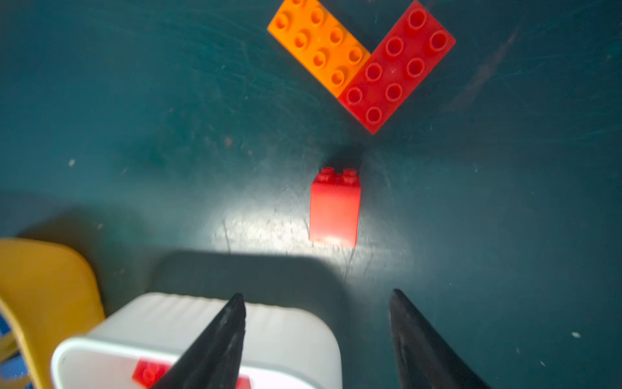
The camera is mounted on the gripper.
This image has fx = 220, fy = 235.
### If the gripper were moved 20 centimetres forward, would its fingertips stop short of the red plate located at [397, 67]?
No

### Can you tell me which way the gripper should slide sideways to avoid the red plate located at [397, 67]?
Left

### Does the straight-line distance between the gripper's fingertips and the orange plate located at [319, 44] exceed 30 centimetres?
No

